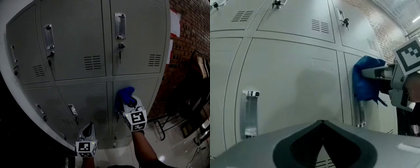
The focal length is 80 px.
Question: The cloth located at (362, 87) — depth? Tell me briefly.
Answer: Seen from the camera, the cloth located at (362, 87) lies at a depth of 227 millimetres.

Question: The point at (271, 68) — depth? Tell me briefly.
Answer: Seen from the camera, the point at (271, 68) lies at a depth of 198 millimetres.

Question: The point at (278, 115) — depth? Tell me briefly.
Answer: Seen from the camera, the point at (278, 115) lies at a depth of 178 millimetres.

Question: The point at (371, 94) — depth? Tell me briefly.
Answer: Seen from the camera, the point at (371, 94) lies at a depth of 219 millimetres.

